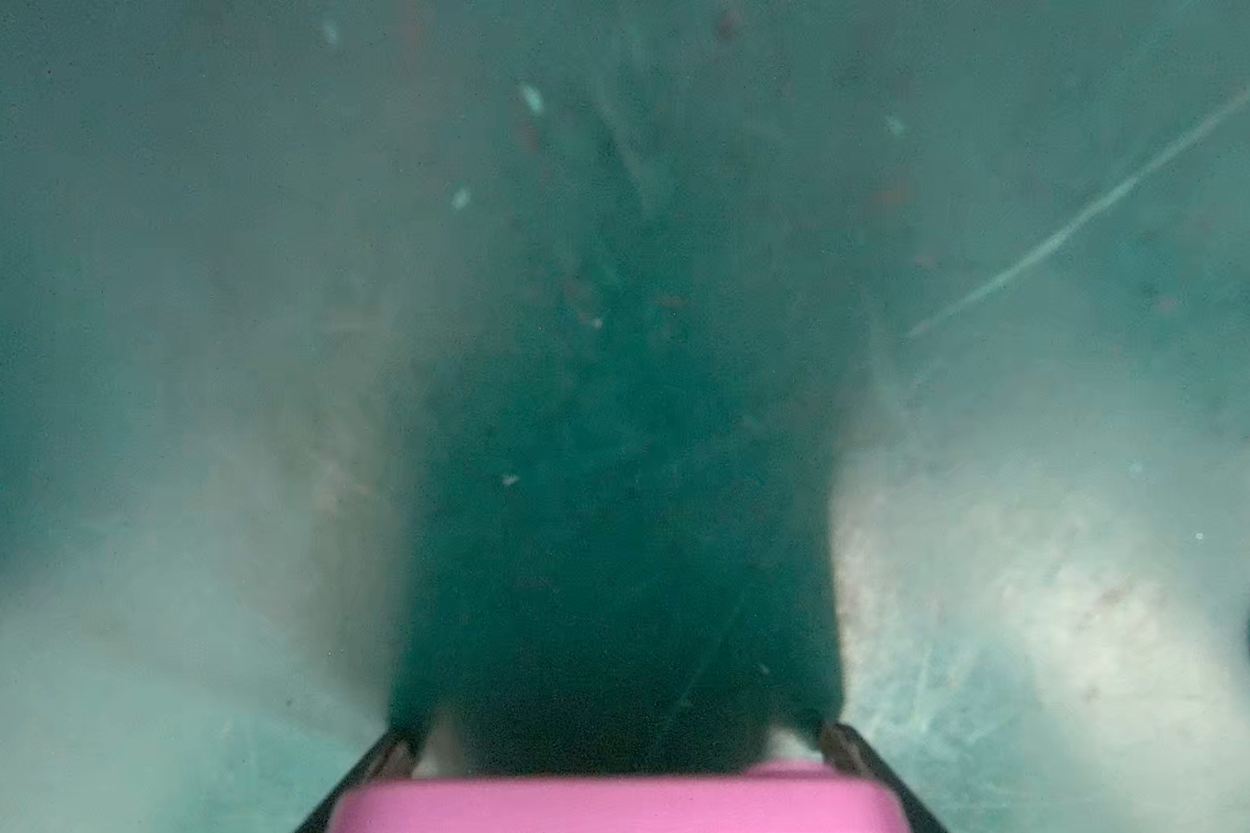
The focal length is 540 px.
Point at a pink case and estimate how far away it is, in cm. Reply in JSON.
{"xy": [784, 808], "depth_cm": 6.3}
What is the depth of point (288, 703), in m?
0.088
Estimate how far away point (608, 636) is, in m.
0.082
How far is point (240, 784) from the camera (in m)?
0.098
